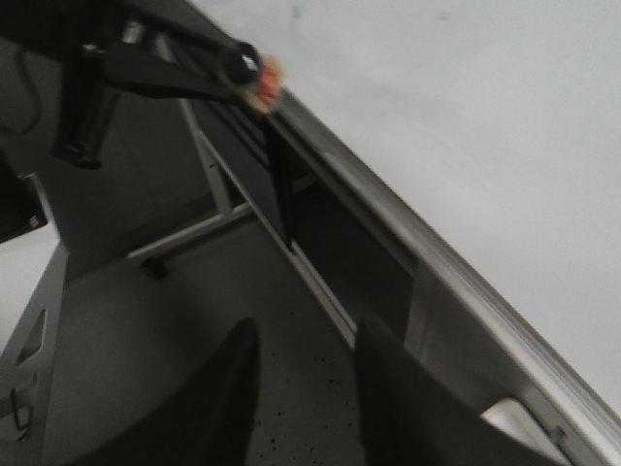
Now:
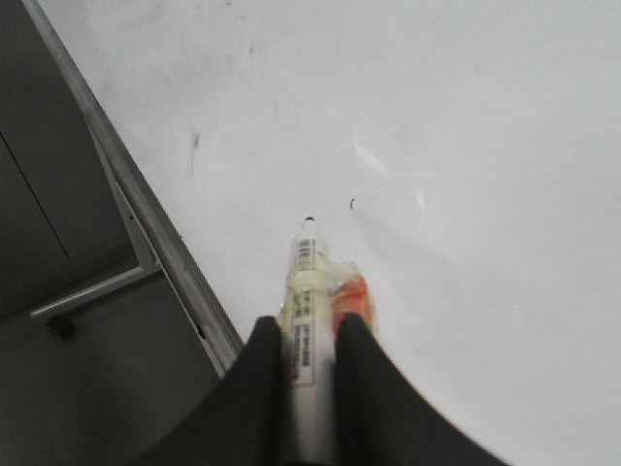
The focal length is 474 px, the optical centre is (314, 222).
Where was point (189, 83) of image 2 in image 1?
out of view
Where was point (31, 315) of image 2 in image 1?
[128, 256]
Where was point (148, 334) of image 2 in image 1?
[231, 274]
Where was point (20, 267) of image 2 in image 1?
[118, 212]
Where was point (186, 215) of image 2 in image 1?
[299, 74]
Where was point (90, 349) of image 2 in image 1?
[181, 288]
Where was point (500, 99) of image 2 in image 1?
out of view
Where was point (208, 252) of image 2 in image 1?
[321, 98]
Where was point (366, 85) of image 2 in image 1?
out of view
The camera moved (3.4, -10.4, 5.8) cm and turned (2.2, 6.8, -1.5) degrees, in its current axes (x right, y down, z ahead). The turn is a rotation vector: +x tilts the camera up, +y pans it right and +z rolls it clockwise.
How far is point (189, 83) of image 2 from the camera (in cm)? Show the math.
In image 1: out of view, so can't triangulate
Estimated depth: about 36.3 cm
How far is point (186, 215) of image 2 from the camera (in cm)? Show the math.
In image 1: (299, 74)
Lens distortion: small
Corrected for the turn = (299, 74) rotated by (-2.2, -6.8, 1.5) degrees = (246, 91)
Shift in y = 91 - 215 = -124 px
Pixels from centre = 91 - 222 = -131 px
Depth = (focal length * move down - pixels from centre * move ahead) / shift = (474 * (-10.4) - (-131) * 5.8) / (-124) = (-4929.6 - (-759.8)) / (-124) = -4169.8 / (-124) = 33.6 cm
